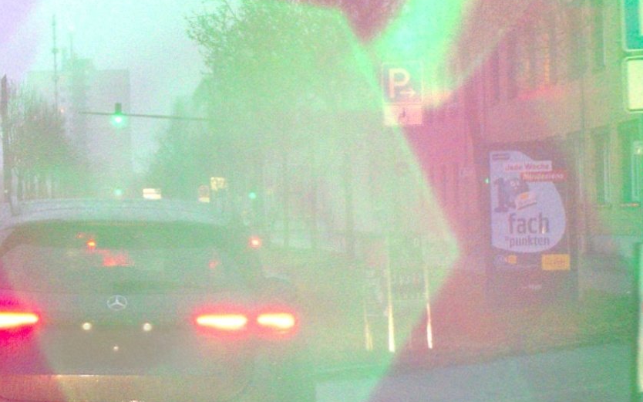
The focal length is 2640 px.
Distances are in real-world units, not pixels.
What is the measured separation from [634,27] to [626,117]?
518 mm

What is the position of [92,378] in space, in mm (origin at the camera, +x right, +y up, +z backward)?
(-995, -767, -11466)

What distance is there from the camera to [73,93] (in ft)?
37.8

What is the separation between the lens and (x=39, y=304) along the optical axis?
11.5 meters

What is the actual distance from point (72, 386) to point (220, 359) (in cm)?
66

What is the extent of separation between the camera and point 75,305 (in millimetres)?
11506

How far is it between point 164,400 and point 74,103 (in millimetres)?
1344

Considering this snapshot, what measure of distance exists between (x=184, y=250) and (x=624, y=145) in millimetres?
4584

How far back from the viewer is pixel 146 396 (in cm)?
1149

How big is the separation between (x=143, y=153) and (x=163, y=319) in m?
0.72

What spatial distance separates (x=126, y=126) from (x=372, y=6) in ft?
51.8

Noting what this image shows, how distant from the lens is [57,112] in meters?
11.5

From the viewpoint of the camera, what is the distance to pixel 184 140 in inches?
456

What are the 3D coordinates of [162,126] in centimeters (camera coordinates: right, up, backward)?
(-69, 32, -1155)

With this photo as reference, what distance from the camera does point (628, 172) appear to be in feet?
50.6

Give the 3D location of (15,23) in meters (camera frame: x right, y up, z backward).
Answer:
(-1.33, 0.76, -11.44)

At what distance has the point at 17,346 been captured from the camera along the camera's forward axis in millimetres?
11448

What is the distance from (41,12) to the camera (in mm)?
11537
